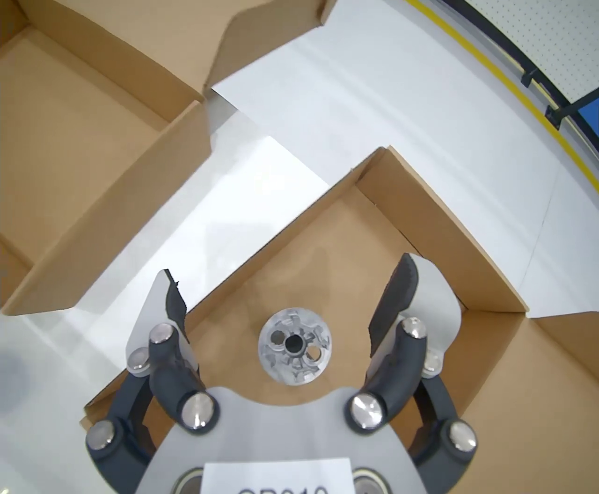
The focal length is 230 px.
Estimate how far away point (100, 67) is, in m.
0.226
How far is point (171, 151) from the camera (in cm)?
18.2
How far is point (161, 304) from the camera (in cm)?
9.2
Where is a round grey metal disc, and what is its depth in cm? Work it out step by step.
Pixel: (294, 342)
Edges: (258, 346), (331, 346)
Apparent size = 331 - 258 = 73 px
Physical size ≈ 5.6 cm
Depth = focal length × physical size / apparent size = 230 × 5.6 / 73 = 17.6 cm
